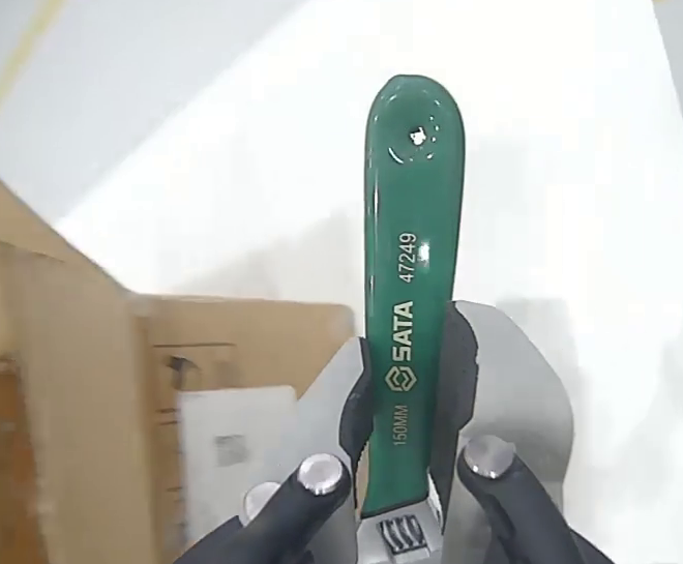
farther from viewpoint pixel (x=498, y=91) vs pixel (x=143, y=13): pixel (x=143, y=13)
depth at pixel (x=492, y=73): 0.30 m
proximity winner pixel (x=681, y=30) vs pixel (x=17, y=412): pixel (x=17, y=412)
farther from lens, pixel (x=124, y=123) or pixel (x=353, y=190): pixel (x=124, y=123)
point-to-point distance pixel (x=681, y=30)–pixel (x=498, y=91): 0.71 m
